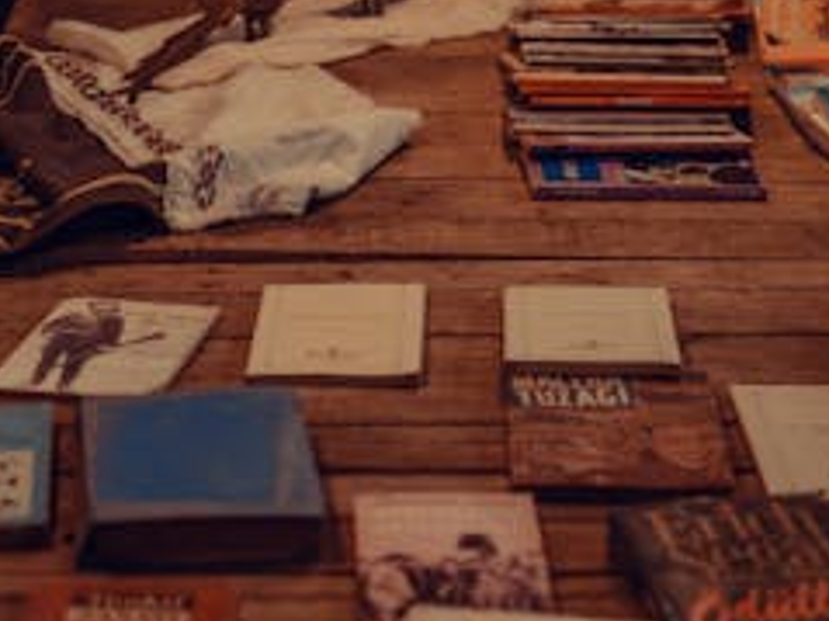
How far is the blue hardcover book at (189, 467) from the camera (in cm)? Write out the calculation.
Opposite edges: (83, 481), (322, 481)
True size: about 30.8 cm
Size in the image = 322 - 83 = 239 px
Focal length: about 1720 px
Depth = focal length * true size / size in the image = 1720 * 30.8 / 239 = 221.7 cm
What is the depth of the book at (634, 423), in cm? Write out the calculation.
Opposite edges: (506, 431), (728, 436)
True size: about 31.7 cm
Size in the image = sqrt((728 - 506)^2 + (436 - 431)^2) = 222 px
Depth = focal length * true size / size in the image = 1720 * 31.7 / 222 = 245.6 cm
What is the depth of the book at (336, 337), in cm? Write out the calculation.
Opposite edges: (252, 329), (426, 332)
True size: about 27.4 cm
Size in the image = sqrt((426 - 252)^2 + (332 - 329)^2) = 174 px
Depth = focal length * true size / size in the image = 1720 * 27.4 / 174 = 270.9 cm
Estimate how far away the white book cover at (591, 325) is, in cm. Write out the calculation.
Opposite edges: (502, 325), (676, 325)
True size: about 27.4 cm
Size in the image = 676 - 502 = 174 px
Depth = focal length * true size / size in the image = 1720 * 27.4 / 174 = 270.9 cm
